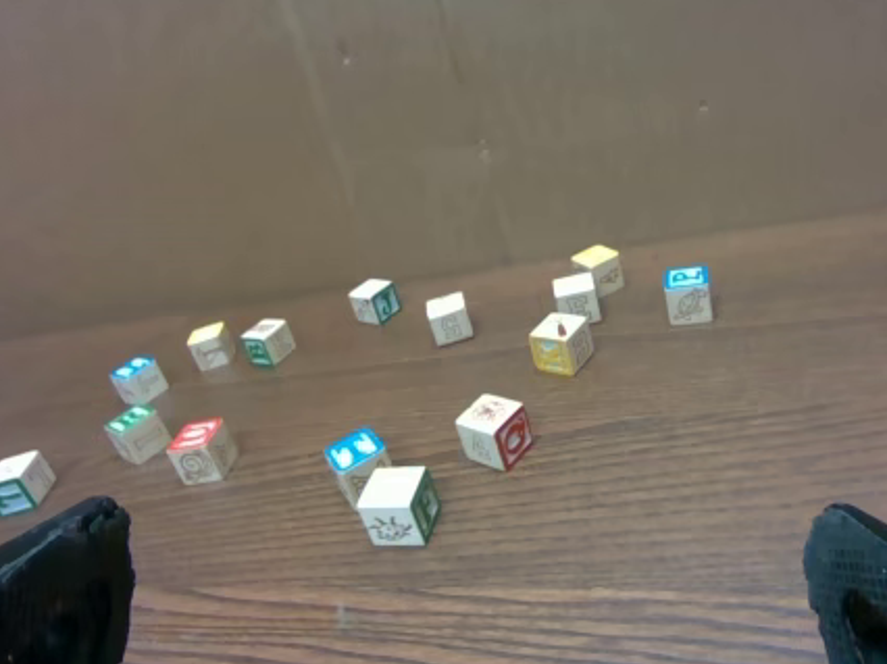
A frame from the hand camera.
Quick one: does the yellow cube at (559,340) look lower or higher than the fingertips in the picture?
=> higher
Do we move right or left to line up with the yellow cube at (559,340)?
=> right
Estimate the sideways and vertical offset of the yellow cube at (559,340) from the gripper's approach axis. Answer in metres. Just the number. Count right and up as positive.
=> [0.047, -0.146]
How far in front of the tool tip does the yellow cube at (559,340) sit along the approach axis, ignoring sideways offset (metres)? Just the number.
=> 0.323
